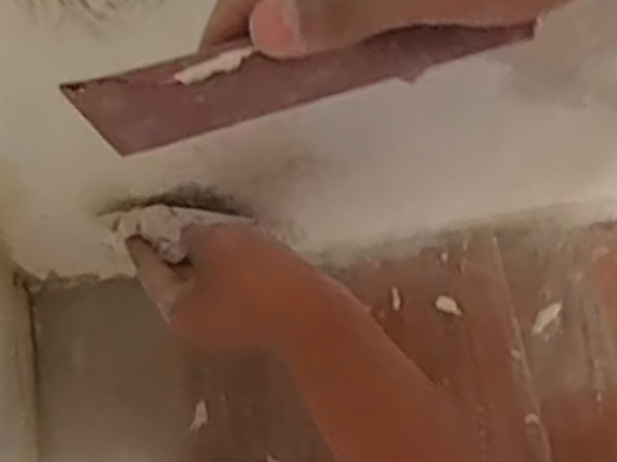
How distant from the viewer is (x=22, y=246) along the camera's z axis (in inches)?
21.75

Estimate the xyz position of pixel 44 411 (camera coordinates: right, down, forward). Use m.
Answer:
(-0.174, 0.120, 0.561)

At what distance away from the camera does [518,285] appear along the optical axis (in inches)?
23.08

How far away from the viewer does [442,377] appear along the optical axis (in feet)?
1.836

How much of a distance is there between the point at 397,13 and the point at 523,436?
37.5cm

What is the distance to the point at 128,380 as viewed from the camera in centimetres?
56.9

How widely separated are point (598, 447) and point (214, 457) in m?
0.248

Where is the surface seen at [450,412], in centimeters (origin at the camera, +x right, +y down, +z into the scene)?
(6.4, 8.2, 37.7)

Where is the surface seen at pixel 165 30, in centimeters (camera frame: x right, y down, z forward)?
(-6.4, -8.8, 39.9)

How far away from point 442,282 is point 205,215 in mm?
175

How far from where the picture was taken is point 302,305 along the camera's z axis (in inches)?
16.54

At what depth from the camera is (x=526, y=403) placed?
1.797ft

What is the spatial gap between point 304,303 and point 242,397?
6.49 inches

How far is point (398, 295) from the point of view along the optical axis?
0.587m

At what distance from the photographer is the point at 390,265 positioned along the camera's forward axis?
0.598 metres

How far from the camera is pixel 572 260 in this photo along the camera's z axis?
0.594 metres
